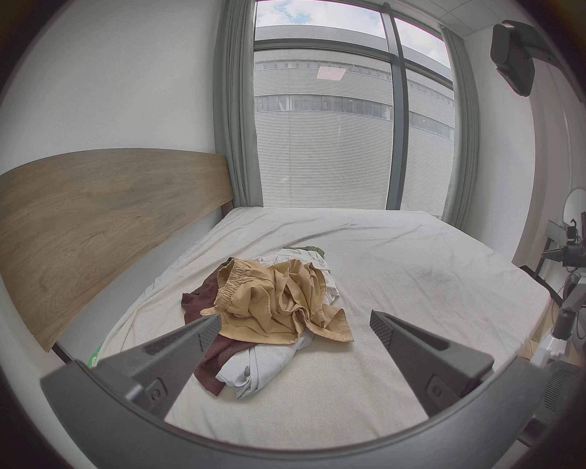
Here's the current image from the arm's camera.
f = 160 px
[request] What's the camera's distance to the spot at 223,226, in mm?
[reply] 966
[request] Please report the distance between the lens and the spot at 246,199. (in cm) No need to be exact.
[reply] 139
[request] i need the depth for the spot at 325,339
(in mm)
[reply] 325
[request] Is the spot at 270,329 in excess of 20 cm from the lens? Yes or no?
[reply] yes
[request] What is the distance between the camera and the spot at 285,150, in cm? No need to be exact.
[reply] 135
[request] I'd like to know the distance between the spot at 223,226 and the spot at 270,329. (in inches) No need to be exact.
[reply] 32
